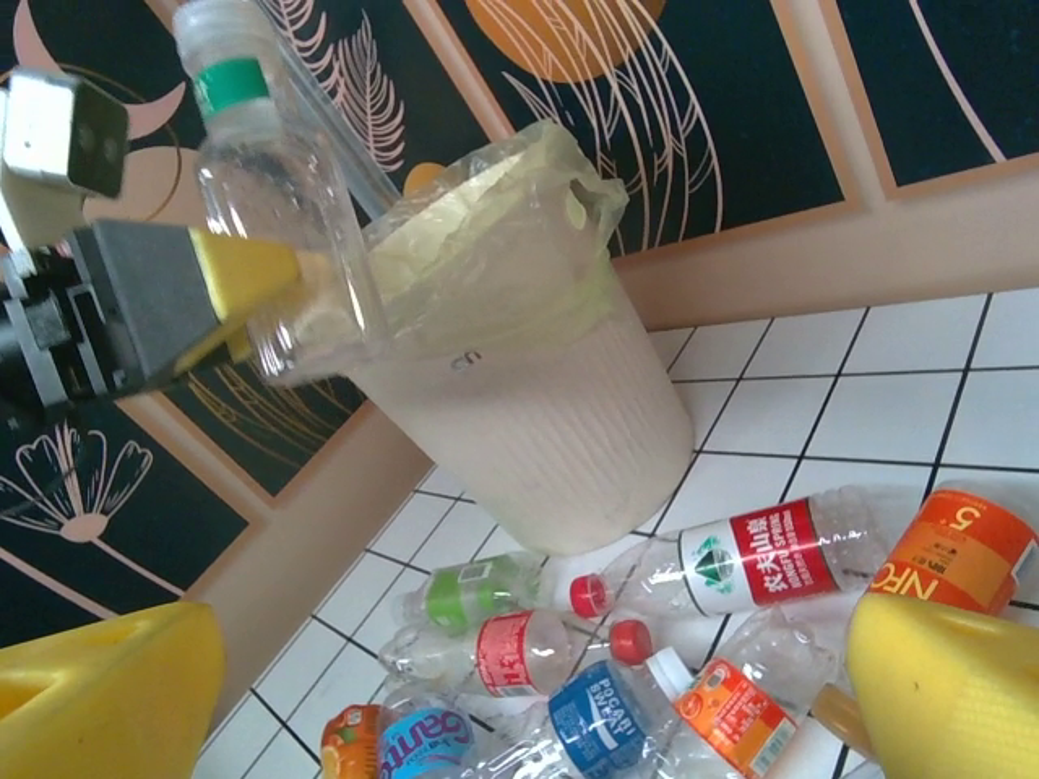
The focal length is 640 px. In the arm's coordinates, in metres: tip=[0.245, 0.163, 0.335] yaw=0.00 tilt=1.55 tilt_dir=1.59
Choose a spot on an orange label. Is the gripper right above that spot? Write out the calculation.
Orange label: pixel (961, 562)
Spot straight below the gripper: below the picture
Error right in the picture: about 0.109 m
Error up in the picture: about 0.189 m
Picture right, in the arm's axes = (cos(yaw), sin(yaw)) = (cos(0.00), sin(0.00)) = (1.000, 0.000)
Picture up, in the arm's axes = (-sin(yaw), cos(yaw)) = (0.000, 1.000)
Move = error right * picture right + error up * picture up = 0.109 * (1.000, 0.000) + 0.189 * (0.000, 1.000) = (0.109, 0.189) m
New position = tip + move = (0.245, 0.163) + (0.109, 0.189) = (0.354, 0.352) m
Length of the move = sqrt(0.109^2 + 0.189^2) = 0.218 m
Lined up (within 0.02 m)? 0.218 >= 0.02, so no
